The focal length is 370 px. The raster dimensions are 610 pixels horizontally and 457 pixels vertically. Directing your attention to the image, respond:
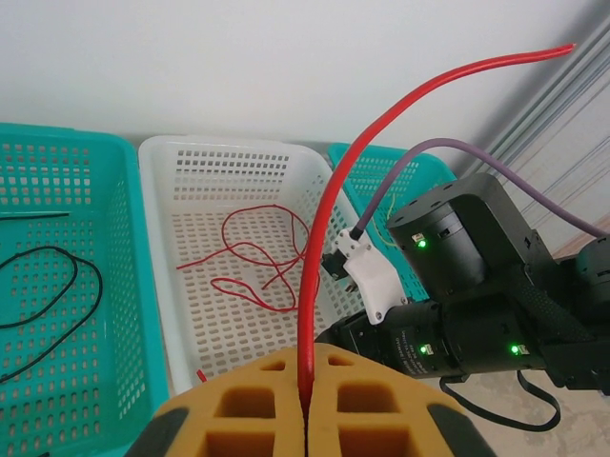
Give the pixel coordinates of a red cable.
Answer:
[309,269]

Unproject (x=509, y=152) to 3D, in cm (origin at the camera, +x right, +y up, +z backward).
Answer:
(45.9, 16.2, -81.2)

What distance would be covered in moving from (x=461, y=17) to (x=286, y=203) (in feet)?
1.384

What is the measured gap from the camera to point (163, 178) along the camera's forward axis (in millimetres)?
485

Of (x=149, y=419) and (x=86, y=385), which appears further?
(x=86, y=385)

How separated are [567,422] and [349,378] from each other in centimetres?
67.2

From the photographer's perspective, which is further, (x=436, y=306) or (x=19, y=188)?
(x=19, y=188)

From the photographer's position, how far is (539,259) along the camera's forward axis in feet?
0.719

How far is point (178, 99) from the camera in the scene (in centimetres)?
56.4

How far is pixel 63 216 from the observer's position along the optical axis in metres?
0.459

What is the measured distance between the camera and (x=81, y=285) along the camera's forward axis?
1.363ft

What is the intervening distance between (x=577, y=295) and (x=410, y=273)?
41.7 cm

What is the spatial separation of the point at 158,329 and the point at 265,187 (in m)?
0.303

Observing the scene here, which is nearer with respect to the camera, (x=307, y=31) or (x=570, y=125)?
(x=307, y=31)

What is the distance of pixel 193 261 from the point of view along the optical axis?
1.592 ft

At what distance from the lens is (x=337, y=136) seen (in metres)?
0.732

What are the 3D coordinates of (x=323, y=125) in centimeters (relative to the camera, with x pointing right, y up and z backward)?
(4.2, 19.0, -69.8)

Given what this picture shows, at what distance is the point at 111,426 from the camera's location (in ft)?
1.117

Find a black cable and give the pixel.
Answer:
(67,286)
